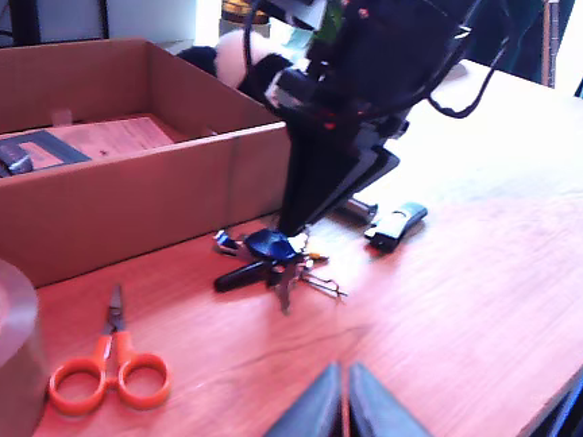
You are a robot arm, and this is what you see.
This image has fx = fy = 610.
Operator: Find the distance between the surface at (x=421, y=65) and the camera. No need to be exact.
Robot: approximately 33 cm
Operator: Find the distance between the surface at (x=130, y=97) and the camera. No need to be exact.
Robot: approximately 56 cm
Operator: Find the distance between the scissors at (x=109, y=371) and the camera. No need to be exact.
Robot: approximately 29 cm
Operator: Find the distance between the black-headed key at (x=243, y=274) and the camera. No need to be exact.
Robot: approximately 37 cm
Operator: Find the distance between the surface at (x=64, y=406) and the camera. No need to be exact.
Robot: approximately 27 cm
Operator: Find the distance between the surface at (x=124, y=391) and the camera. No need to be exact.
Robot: approximately 28 cm
